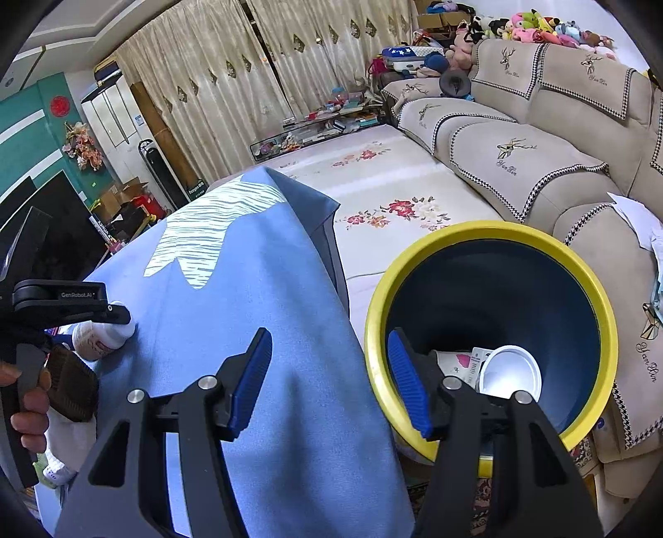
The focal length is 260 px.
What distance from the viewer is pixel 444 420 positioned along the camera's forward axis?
0.06m

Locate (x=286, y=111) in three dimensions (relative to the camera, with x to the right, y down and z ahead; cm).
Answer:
(-43.2, -162.6, 220.4)

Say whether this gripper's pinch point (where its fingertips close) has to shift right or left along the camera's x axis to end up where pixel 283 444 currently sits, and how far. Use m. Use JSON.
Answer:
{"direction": "left", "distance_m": 0.025}

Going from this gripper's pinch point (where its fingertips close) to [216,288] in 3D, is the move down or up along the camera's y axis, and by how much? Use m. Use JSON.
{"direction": "up", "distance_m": 0.022}

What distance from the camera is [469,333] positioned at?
298 millimetres

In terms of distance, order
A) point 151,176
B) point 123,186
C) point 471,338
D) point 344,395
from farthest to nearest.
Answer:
point 151,176 > point 123,186 > point 471,338 > point 344,395

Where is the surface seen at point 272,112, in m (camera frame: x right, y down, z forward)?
(-0.576, -1.614, 2.190)

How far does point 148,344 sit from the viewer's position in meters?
0.18

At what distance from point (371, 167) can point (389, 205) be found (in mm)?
454

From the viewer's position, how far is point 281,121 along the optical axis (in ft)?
7.41

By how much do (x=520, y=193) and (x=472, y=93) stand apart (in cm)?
126.4

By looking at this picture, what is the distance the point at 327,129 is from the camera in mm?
2033

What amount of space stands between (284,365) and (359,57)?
2.70m

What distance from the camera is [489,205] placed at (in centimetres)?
90.3

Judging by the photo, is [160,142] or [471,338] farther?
[160,142]

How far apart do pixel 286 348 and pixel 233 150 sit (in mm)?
2704

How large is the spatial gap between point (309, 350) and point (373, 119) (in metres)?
2.31

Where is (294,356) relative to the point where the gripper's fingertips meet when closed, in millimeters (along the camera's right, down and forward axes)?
(-22, 15, 17)

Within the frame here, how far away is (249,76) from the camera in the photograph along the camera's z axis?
187.3cm

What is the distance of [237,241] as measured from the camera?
9.29 inches

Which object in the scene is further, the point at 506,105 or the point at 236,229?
the point at 506,105

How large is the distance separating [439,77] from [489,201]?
49.71 inches

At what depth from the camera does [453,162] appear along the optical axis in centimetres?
103.4

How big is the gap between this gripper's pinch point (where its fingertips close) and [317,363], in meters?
0.03

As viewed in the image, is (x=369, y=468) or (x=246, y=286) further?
(x=246, y=286)

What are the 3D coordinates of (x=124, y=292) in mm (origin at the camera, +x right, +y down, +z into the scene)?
(-276, 29, 259)

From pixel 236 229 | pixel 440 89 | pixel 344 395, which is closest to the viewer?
pixel 344 395
